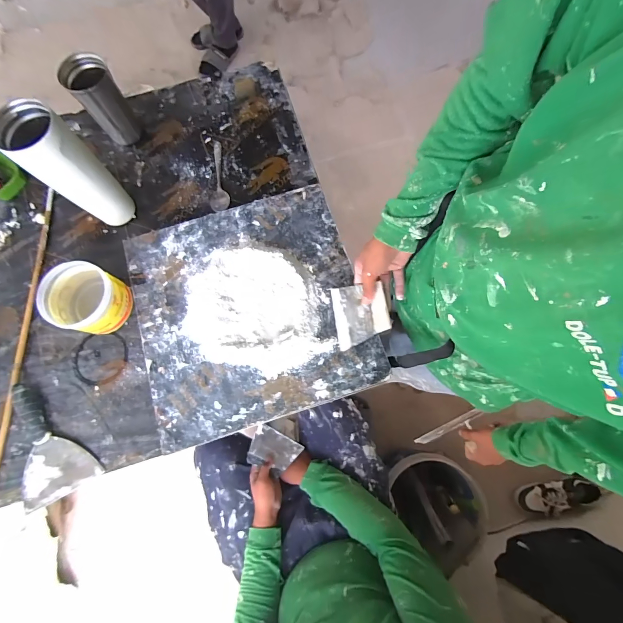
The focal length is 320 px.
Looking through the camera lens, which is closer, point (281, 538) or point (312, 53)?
point (281, 538)

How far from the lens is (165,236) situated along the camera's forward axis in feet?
2.04

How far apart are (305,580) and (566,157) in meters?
0.85

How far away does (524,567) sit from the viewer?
0.70 meters

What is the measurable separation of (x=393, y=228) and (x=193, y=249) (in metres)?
0.38

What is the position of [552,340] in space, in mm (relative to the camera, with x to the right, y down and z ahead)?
(211, 26, 278)

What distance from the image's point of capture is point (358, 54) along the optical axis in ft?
5.74

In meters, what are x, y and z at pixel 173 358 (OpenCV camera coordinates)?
(-0.247, 0.083, 0.565)

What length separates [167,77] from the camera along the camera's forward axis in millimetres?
1688

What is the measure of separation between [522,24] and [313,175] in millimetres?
442

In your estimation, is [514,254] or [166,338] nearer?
[514,254]

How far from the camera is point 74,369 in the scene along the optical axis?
0.58 metres

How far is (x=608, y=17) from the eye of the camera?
0.19m

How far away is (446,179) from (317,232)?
0.868 ft

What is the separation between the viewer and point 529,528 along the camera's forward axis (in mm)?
1122

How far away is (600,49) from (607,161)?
6.9 centimetres

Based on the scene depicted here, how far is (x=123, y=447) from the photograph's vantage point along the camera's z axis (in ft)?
1.81

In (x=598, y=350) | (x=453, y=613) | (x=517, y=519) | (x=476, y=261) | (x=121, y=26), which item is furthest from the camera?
(x=121, y=26)

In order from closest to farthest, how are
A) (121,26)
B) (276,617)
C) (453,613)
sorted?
(453,613), (276,617), (121,26)

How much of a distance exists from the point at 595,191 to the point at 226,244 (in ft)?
1.77

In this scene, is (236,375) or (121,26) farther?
(121,26)

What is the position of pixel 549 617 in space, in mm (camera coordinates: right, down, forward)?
(462, 595, 614)

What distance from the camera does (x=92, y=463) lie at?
0.55m
